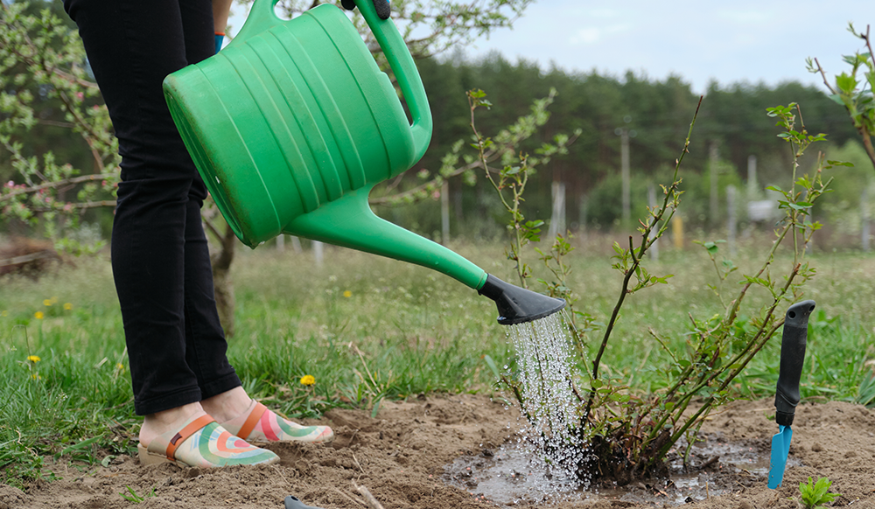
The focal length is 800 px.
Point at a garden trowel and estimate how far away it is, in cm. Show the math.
Pixel: (787, 385)
Edge pixels: (773, 488), (800, 303)
Apparent span = sqrt((800 - 773)^2 + (488 - 303)^2) = 187 px
Actual span ≈ 28.6 cm
Distance from the camera = focal length * actual span / apparent span = 800 * 28.6 / 187 = 122.4 cm
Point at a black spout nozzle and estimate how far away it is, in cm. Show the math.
Pixel: (518, 302)
Edge pixels: (477, 290), (561, 309)
Apparent span = sqrt((561 - 477)^2 + (309 - 290)^2) = 86 px
Actual span ≈ 13.2 cm
Distance from the camera = focal length * actual span / apparent span = 800 * 13.2 / 86 = 122.8 cm
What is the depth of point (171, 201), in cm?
141.5
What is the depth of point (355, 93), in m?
1.20
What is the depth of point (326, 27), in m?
1.21
